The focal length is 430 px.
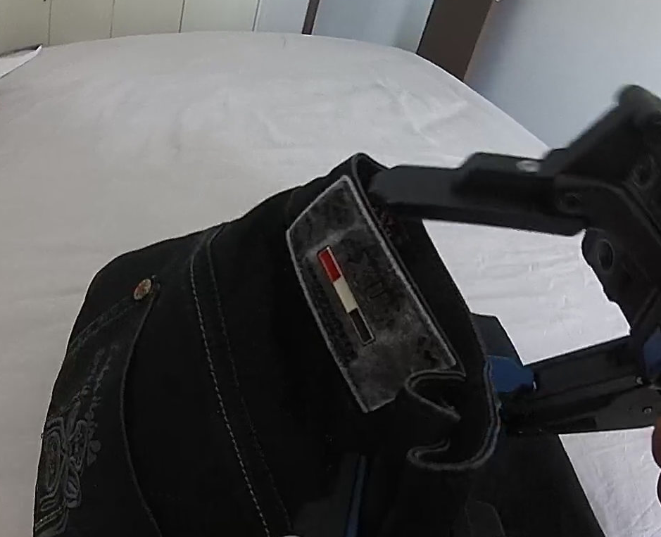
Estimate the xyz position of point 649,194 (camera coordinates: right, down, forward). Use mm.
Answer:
(95, -28, 104)

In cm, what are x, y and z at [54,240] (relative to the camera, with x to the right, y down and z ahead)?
(-26.2, -3.9, 34.8)

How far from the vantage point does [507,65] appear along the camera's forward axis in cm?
188.4

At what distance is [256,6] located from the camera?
2.29 metres

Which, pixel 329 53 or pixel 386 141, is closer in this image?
pixel 386 141

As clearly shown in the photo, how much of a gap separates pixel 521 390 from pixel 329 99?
2.215 ft

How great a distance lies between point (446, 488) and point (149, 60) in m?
1.10

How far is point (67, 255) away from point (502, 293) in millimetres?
392

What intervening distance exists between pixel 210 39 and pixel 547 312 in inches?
46.99

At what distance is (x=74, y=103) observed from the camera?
0.64 metres

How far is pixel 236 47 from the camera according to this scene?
3.436 feet

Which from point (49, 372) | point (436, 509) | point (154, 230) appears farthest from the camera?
point (154, 230)

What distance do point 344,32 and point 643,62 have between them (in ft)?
8.02

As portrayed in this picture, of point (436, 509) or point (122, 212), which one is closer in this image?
point (436, 509)

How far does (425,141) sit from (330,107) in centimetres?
17.6

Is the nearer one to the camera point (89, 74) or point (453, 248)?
point (453, 248)

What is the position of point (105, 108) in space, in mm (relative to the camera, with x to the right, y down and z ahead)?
(-376, -277, 610)

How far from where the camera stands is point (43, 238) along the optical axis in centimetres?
34.9

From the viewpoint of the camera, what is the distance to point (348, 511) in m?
0.09

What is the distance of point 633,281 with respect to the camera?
0.12 metres

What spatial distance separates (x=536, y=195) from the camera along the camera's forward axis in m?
0.11

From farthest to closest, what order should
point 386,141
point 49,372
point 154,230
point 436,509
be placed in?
point 386,141, point 154,230, point 49,372, point 436,509

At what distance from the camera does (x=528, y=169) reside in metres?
0.11
